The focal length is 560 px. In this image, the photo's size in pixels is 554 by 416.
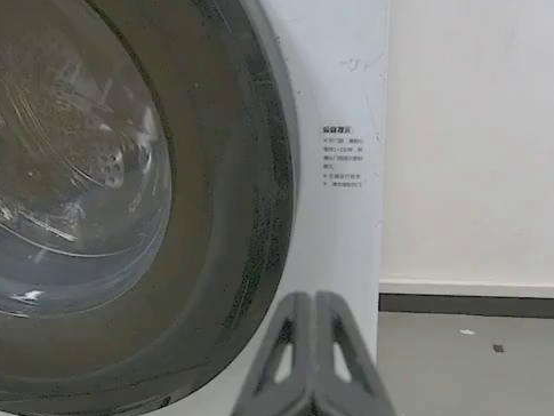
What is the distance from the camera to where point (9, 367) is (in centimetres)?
50.6

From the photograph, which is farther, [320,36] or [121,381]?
[121,381]

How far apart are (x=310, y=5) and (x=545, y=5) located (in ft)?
1.90

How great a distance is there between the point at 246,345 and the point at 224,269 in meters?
0.07

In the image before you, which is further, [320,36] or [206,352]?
[206,352]

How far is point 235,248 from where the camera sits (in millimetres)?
412

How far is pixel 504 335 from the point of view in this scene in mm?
973

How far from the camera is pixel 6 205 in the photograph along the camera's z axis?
0.55m

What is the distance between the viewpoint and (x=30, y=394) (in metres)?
0.51

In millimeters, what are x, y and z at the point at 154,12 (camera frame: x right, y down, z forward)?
(-75, -120, 368)

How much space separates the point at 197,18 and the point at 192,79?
0.124ft

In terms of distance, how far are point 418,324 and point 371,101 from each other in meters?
0.72

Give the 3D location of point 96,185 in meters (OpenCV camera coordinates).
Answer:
(-0.160, -0.019, 0.514)

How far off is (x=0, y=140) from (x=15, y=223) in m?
0.08

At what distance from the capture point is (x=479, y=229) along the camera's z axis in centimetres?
95.9

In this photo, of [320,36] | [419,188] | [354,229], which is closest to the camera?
[320,36]

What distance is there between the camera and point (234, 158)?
0.39 meters

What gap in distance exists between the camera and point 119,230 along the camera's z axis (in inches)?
20.33

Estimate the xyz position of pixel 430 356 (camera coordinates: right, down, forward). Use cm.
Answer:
(26.5, 25.6, 93.9)

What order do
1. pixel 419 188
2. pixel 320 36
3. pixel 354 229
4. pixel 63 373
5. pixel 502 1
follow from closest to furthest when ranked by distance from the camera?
pixel 320 36
pixel 354 229
pixel 63 373
pixel 502 1
pixel 419 188

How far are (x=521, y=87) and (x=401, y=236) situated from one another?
0.997 ft

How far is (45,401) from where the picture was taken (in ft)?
1.66
